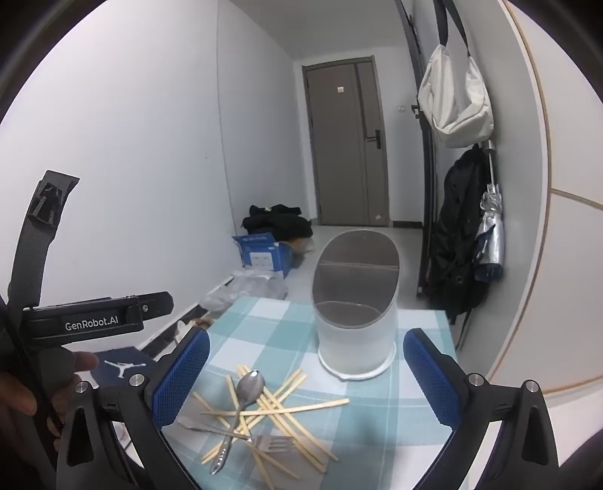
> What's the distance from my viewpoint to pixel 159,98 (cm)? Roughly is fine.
75
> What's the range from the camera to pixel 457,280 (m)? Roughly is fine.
0.49
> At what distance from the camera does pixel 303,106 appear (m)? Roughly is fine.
2.23
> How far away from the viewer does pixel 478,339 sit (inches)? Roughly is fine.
20
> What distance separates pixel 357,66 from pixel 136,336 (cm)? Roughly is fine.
301
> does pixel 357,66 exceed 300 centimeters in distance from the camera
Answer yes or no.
no
